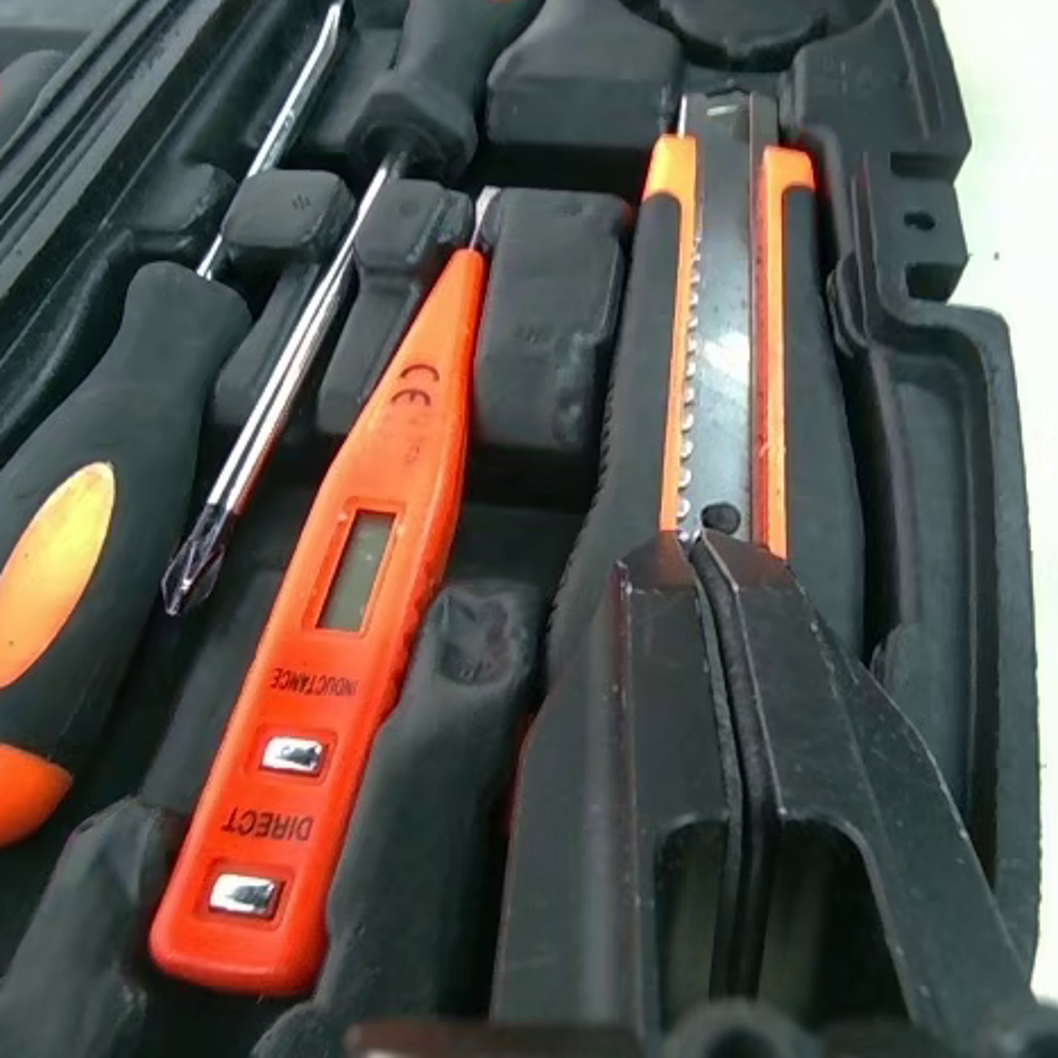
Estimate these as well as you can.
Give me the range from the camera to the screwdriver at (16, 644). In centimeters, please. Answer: Around 10.0 centimeters.
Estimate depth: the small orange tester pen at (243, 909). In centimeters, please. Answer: Around 8.8 centimeters.
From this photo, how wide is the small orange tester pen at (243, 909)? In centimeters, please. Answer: Around 1.7 centimeters.
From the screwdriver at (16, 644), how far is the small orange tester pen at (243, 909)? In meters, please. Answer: Around 0.041 meters.
